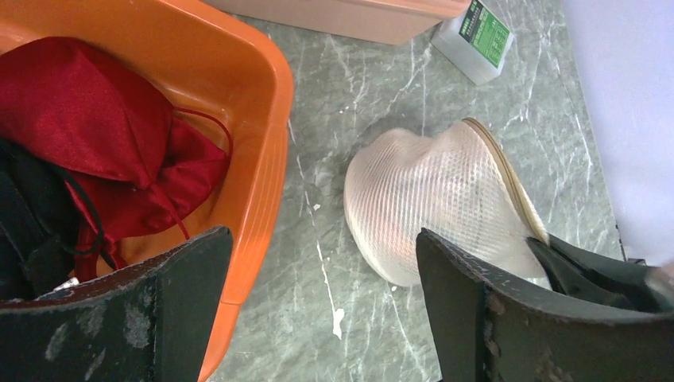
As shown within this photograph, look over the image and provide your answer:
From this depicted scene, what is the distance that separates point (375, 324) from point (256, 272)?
8.45 inches

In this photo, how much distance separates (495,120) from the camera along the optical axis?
0.54 meters

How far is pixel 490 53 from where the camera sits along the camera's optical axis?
48.7cm

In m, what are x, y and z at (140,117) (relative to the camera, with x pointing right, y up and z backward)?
(-0.157, 0.061, -0.273)

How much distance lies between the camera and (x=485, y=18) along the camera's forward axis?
0.49 metres

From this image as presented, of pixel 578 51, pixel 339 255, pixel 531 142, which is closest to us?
pixel 339 255

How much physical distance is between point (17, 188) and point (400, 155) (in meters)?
0.28

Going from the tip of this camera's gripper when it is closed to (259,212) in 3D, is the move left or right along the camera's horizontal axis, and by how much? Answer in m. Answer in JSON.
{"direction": "left", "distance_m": 0.051}

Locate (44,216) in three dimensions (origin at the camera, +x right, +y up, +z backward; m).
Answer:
(-0.192, -0.016, -0.222)

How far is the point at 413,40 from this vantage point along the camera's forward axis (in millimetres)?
485

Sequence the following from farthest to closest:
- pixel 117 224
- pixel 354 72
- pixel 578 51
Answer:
pixel 578 51 → pixel 354 72 → pixel 117 224

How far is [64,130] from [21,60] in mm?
57

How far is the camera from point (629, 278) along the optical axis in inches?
8.04

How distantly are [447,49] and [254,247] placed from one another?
0.41 meters

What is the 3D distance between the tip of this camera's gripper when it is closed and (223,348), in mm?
147

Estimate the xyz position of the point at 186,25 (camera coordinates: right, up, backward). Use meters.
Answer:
(-0.116, 0.129, -0.263)

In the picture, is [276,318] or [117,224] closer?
[117,224]

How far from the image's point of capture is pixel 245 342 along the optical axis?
34.5cm

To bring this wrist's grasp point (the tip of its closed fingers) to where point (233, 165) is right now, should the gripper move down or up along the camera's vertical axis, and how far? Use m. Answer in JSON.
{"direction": "up", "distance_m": 0.043}

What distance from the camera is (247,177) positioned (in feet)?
0.89

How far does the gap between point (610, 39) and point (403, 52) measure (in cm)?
46.8

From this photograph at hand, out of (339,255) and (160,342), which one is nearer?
(160,342)

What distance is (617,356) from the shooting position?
0.05 metres

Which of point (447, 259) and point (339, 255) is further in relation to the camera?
point (339, 255)

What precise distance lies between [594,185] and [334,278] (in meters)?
0.55

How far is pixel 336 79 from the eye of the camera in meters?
0.42

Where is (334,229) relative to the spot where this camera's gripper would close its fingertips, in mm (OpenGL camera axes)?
(4, -25, -251)
